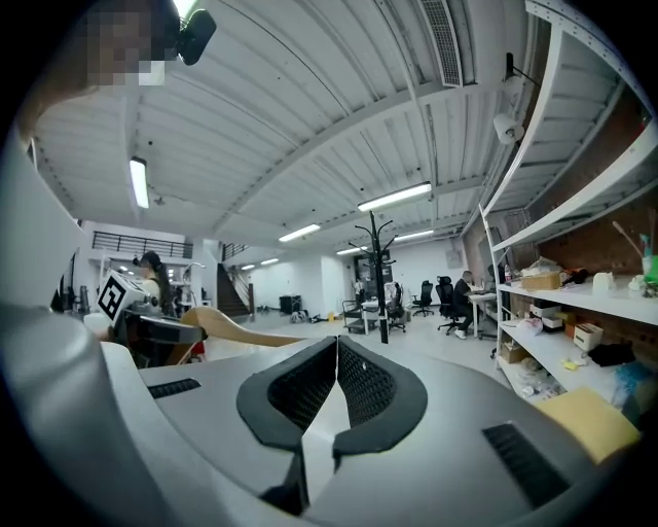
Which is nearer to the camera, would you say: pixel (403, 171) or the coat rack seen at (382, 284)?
coat rack seen at (382, 284)
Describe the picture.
A fisheye view of a bright white workshop or office with a grey gripper-like device in front, a few people, black office chairs, and cluttered shelves on the right.
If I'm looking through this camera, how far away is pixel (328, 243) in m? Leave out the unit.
5.71
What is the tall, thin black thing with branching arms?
A coat rack
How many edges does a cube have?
Twelve
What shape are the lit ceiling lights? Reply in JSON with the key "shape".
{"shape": "long rectangle"}
